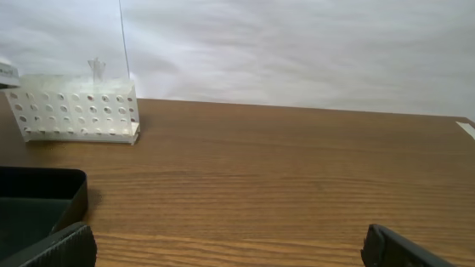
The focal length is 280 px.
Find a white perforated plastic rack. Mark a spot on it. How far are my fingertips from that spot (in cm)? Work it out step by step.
Where the fingertips would meet: pixel (229, 241), depth: about 9.9 cm
White perforated plastic rack: pixel (68, 107), depth: about 43.3 cm
Ahead = object depth - fingertip depth = 43.3 - 9.9 = 33.4 cm
Right of the fingertips: about -25.0 cm
Down from the fingertips: about -10.6 cm
Distance = sqrt(ahead^2 + right^2 + down^2) = sqrt(33.4^2 + (-25.0)^2 + (-10.6)^2) = 43.0 cm
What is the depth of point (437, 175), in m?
0.439
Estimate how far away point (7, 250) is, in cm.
27.9
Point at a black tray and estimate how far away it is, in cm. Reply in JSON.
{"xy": [22, 202], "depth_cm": 33.4}
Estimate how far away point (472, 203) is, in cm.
38.6
